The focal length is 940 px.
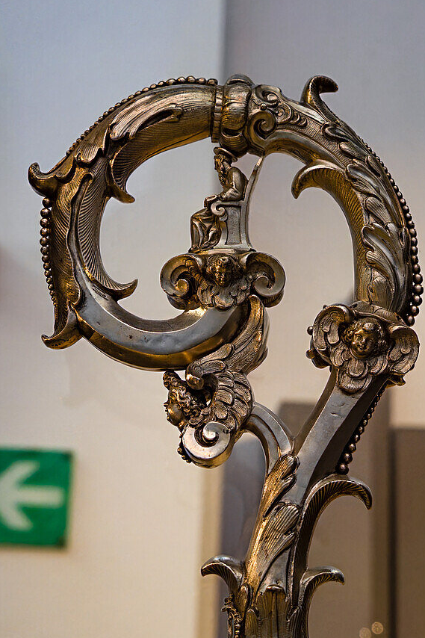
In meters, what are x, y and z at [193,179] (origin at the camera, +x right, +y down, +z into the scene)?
(-0.02, -0.17, 1.17)

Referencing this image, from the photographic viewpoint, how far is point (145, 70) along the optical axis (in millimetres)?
1191

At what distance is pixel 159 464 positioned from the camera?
109 cm

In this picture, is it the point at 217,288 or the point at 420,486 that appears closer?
the point at 217,288

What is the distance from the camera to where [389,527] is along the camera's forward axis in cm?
112

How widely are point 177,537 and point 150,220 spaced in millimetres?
379

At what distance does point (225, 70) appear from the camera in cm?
124

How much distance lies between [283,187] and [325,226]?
0.07m

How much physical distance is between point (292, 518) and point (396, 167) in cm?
69

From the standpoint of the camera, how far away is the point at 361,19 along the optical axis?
4.26ft

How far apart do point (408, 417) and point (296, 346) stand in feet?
0.54

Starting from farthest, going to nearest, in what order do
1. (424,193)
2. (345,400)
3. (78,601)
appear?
(424,193)
(78,601)
(345,400)

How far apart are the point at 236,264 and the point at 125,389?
437mm

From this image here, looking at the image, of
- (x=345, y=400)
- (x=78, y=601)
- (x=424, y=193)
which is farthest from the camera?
(x=424, y=193)

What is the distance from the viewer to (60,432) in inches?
42.7

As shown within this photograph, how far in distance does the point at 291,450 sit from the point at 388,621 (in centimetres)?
48

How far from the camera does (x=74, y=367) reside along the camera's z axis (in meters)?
1.11

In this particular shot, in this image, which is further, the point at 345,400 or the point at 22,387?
the point at 22,387

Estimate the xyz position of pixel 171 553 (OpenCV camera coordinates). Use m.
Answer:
(-0.05, 0.26, 1.06)

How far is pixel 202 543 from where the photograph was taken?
3.57ft

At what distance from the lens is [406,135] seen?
4.13 ft

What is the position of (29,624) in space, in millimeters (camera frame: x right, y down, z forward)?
(-197, 328, 1014)

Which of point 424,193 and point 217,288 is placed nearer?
point 217,288
